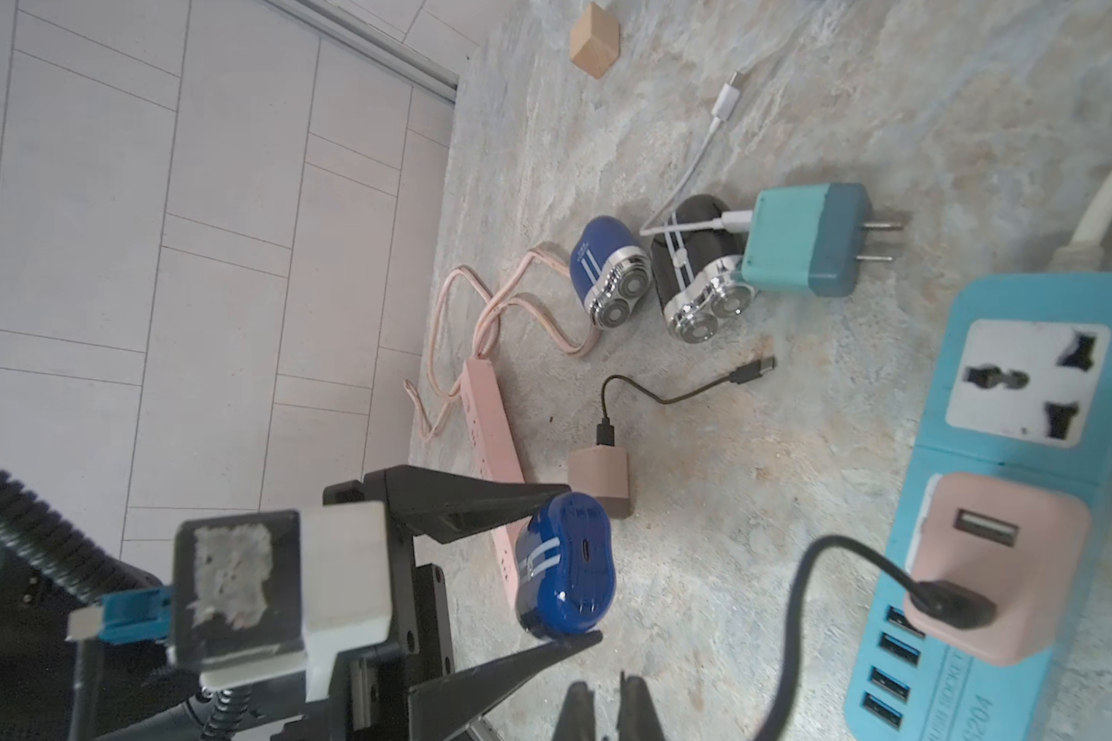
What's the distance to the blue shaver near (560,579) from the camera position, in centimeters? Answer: 20.7 centimeters
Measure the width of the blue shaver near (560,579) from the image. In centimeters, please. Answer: 4.6 centimeters
